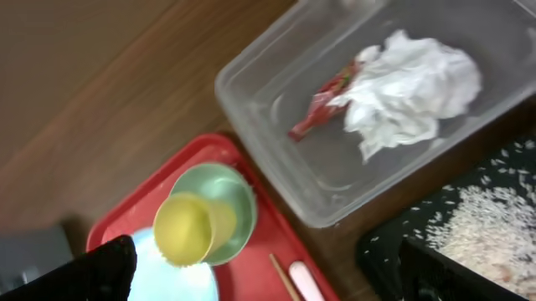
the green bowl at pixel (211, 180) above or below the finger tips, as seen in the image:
above
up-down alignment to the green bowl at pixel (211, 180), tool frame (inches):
4.4 down
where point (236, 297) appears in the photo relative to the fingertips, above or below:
below
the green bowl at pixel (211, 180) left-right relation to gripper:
left
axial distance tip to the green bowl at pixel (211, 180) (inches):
9.2
